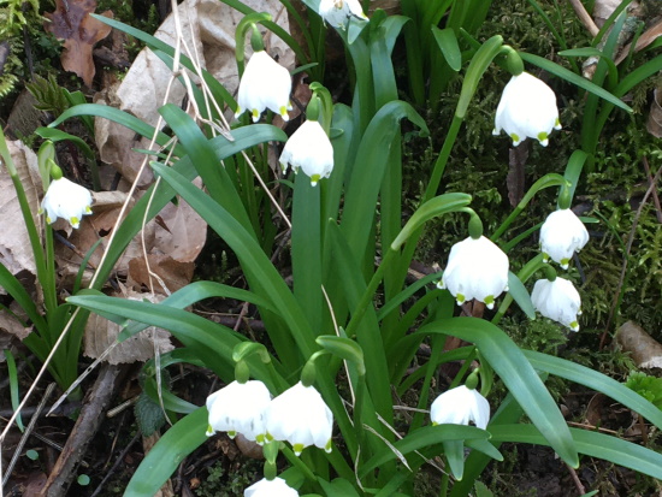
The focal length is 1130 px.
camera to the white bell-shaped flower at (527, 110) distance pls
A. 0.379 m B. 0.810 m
A.
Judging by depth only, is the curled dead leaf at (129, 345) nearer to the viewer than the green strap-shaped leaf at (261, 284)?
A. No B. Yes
A.
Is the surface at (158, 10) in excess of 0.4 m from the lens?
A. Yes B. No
A.
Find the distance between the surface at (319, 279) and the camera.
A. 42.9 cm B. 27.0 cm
A.
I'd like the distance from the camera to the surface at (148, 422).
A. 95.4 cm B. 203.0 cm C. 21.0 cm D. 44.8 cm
D.
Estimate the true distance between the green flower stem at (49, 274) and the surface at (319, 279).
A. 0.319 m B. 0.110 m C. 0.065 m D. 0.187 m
B.
